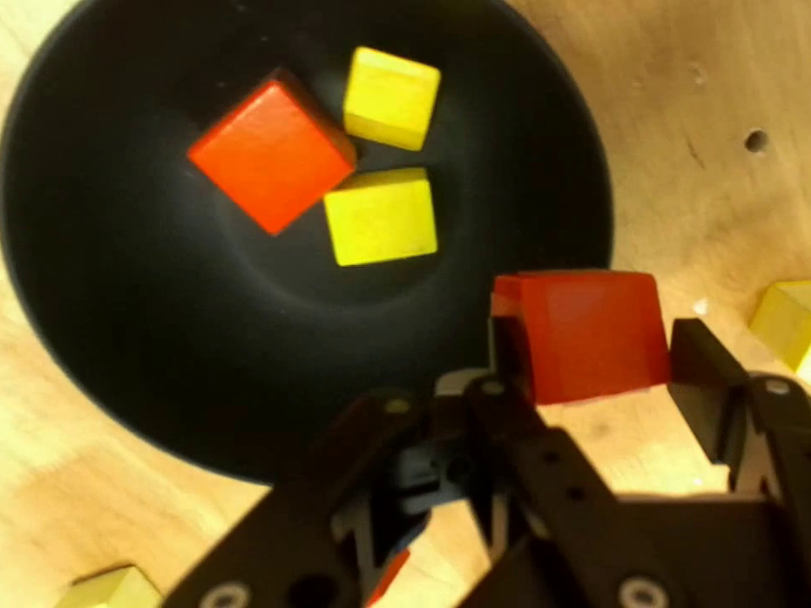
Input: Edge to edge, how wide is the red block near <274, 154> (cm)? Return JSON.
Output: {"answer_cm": 4.1}
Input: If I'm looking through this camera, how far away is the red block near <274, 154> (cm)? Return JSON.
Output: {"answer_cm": 19.7}
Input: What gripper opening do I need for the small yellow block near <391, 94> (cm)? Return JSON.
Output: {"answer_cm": 2.8}
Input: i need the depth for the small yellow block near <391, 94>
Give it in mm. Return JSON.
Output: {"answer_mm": 203}
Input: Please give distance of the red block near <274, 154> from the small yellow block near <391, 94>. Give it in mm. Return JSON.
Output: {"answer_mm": 42}
